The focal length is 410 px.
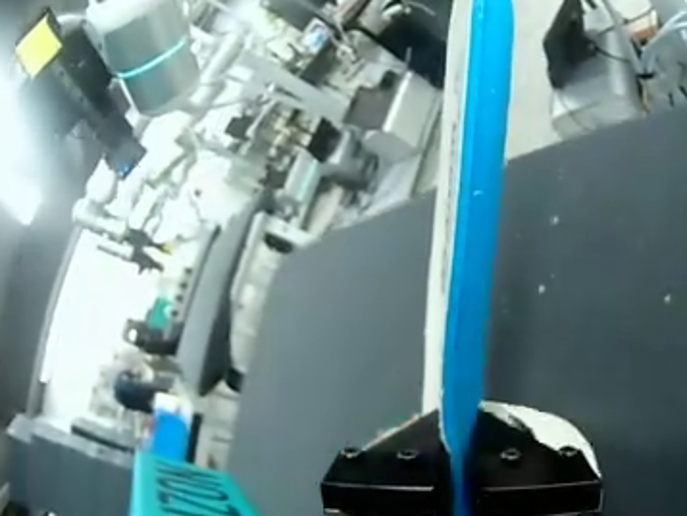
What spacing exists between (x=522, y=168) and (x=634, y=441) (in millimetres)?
193

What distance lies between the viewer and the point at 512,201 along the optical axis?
251mm

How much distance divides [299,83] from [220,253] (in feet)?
3.245

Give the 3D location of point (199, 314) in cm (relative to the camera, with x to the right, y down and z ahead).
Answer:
(-62.7, 22.9, 165.2)

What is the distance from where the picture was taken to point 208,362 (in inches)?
46.32

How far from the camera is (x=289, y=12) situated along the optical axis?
79.15 inches

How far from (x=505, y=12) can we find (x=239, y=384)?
50.25 inches

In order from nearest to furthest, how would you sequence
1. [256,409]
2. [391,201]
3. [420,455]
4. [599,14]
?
[420,455] < [256,409] < [599,14] < [391,201]

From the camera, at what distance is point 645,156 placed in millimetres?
168

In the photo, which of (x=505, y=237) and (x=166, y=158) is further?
(x=166, y=158)

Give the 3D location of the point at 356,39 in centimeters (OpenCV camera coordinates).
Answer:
(0.7, -126.5, 214.5)

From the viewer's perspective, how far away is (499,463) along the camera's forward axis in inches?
2.95

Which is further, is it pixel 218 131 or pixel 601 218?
pixel 218 131

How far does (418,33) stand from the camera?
184.5 centimetres

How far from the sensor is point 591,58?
79.0cm

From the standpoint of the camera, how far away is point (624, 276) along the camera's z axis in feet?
0.520

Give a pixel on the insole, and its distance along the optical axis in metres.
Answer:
(466, 181), 0.078 metres

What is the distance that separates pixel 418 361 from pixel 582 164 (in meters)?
0.170
